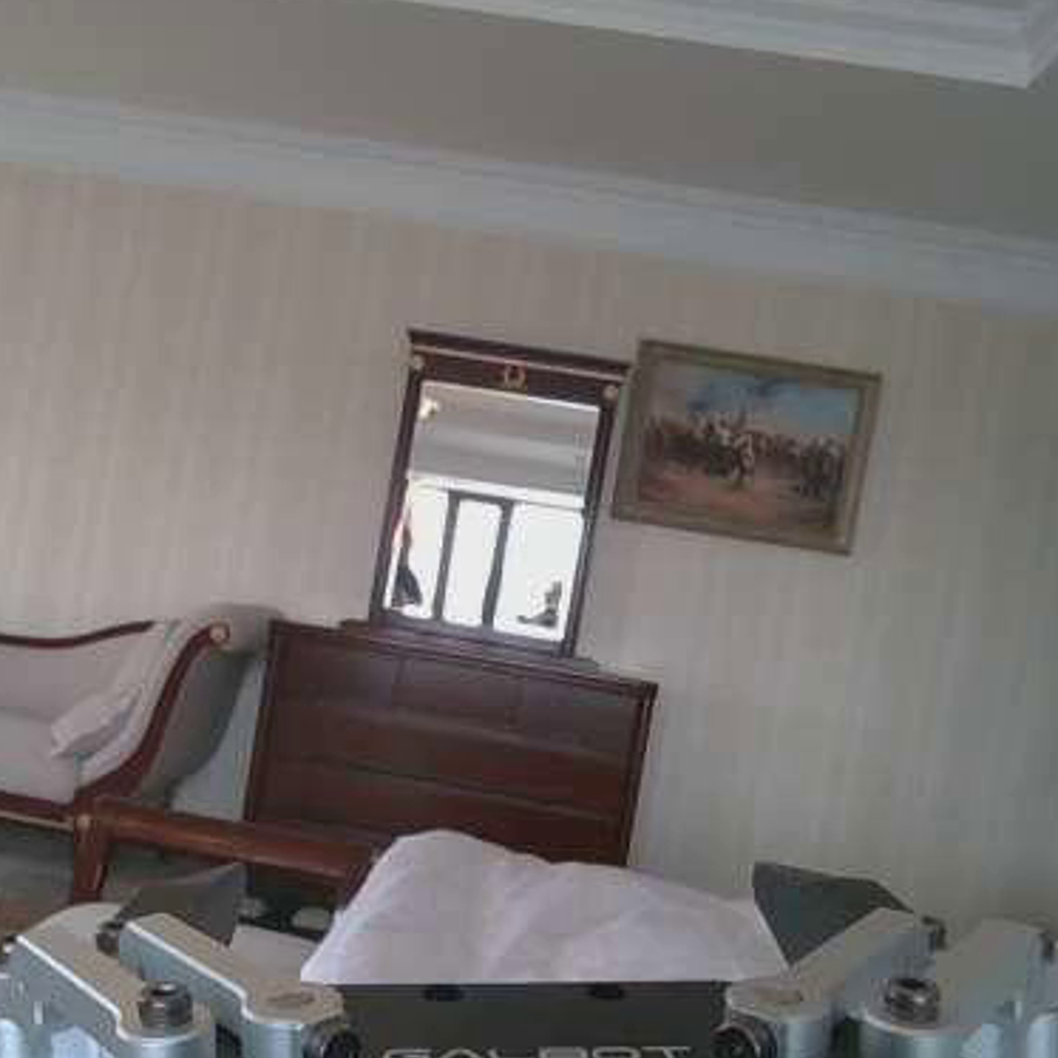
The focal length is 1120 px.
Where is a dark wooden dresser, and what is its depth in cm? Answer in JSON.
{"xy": [390, 736], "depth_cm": 327.3}
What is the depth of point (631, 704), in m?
3.242
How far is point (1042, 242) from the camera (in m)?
3.542
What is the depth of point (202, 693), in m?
3.215
